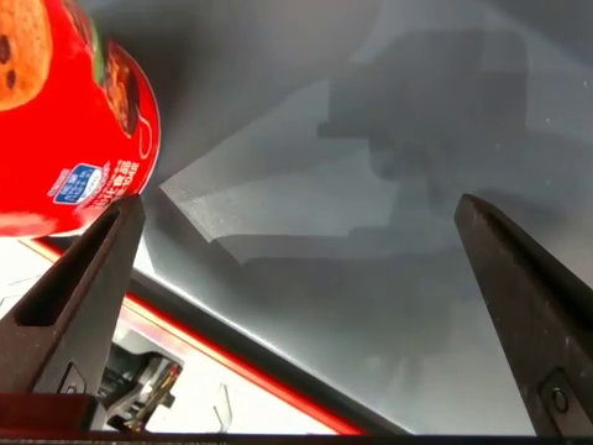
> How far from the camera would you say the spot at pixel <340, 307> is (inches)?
5.4
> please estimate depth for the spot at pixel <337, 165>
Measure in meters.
0.135
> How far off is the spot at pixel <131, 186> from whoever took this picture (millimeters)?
125
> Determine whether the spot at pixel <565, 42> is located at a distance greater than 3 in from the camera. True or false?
true
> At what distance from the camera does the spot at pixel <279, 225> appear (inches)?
5.3
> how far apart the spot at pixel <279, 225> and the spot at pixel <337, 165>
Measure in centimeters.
2.8
